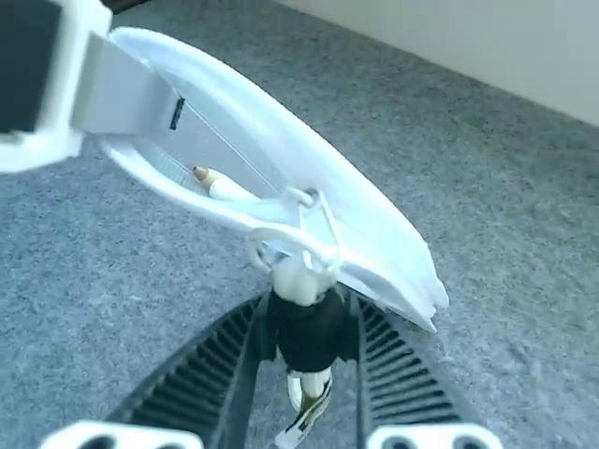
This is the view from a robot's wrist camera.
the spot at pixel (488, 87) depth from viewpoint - 0.44 meters.
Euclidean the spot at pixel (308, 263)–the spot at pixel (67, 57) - 0.07 meters.
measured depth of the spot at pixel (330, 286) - 0.12 meters.
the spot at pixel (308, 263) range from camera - 0.11 meters.
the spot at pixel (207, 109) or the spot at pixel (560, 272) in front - The spot at pixel (207, 109).
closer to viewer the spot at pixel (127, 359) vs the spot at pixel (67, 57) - The spot at pixel (67, 57).
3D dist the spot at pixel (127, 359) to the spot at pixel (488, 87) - 0.42 meters.
